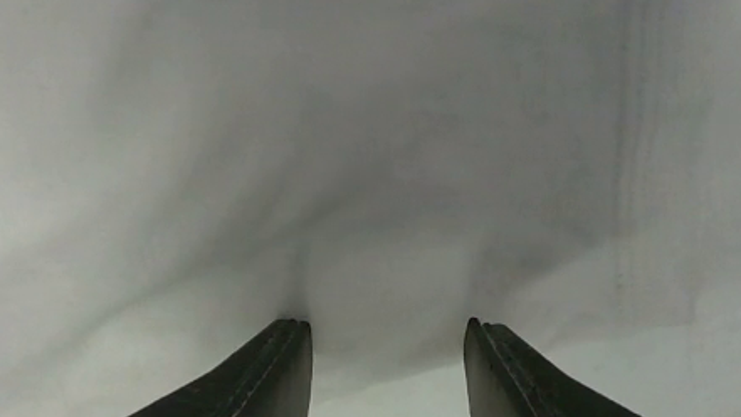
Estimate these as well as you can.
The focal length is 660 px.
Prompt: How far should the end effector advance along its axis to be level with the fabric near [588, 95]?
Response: 22 mm.

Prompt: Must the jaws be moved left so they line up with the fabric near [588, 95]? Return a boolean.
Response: False

